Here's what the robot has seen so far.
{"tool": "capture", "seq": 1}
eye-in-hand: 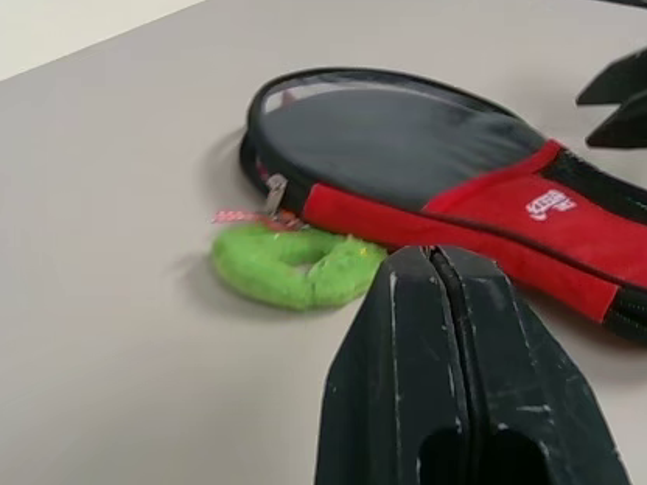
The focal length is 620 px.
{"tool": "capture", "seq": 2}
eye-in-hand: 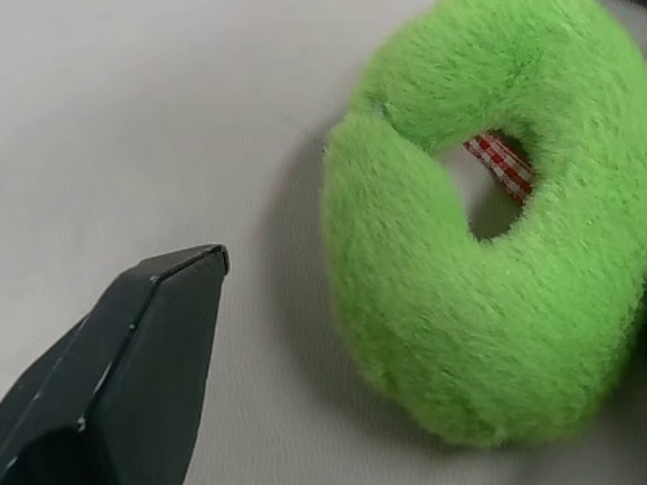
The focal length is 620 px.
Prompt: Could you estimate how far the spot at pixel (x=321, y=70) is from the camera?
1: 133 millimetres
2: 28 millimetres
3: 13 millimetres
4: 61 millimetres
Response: 1

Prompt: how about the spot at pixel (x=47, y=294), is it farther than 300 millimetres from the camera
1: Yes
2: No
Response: 2

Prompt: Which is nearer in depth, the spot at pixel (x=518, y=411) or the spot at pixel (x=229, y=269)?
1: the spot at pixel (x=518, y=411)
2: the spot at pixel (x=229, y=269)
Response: 1

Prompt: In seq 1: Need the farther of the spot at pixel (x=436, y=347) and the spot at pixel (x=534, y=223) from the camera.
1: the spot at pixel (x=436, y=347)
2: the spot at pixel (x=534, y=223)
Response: 2

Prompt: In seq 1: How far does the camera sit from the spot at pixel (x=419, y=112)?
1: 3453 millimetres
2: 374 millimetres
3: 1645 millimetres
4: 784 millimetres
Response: 2

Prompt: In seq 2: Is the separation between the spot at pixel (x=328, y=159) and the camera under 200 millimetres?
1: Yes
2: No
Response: 1

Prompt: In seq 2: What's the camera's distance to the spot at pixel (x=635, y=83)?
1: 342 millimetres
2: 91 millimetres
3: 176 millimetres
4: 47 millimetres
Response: 2

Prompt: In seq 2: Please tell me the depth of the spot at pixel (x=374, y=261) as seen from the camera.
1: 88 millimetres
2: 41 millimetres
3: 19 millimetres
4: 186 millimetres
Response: 1

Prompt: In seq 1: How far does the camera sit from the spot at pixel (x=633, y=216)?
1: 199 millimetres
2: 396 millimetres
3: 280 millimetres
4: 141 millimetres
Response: 3

